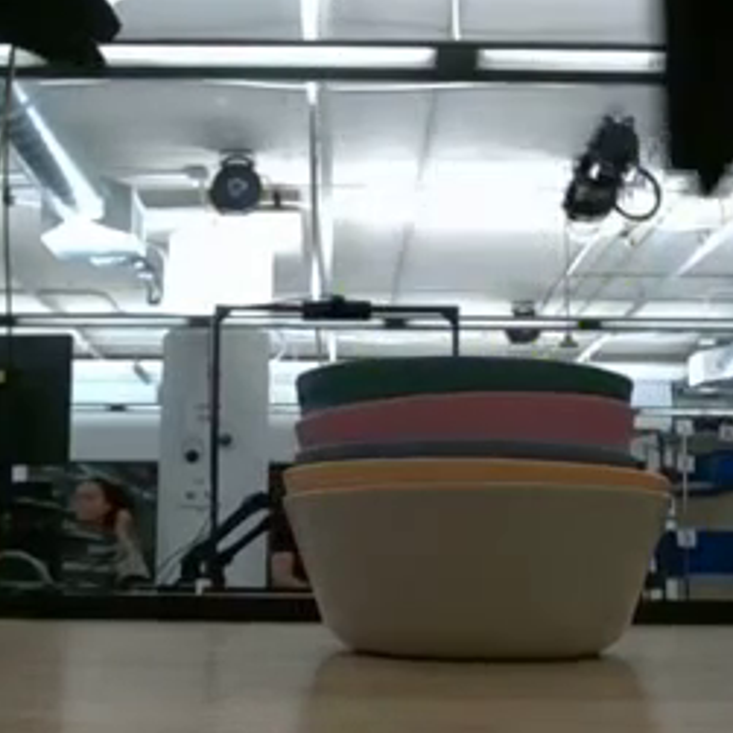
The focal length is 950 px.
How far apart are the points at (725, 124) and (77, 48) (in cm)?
29.9
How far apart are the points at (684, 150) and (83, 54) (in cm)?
29.6
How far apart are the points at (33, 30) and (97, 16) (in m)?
0.055
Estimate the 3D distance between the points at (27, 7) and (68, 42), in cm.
2.3
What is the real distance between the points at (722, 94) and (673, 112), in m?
0.015
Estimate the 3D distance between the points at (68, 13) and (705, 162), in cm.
26.8
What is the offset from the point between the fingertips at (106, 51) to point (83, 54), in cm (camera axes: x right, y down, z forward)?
-1.5, -0.5, 1.5
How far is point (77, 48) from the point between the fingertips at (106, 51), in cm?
2.4
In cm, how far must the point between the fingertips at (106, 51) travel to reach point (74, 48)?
2.4
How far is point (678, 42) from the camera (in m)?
0.293
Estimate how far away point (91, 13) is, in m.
0.410
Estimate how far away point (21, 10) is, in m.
0.447
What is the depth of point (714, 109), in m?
0.293
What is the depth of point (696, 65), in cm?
29.2
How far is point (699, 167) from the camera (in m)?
0.332
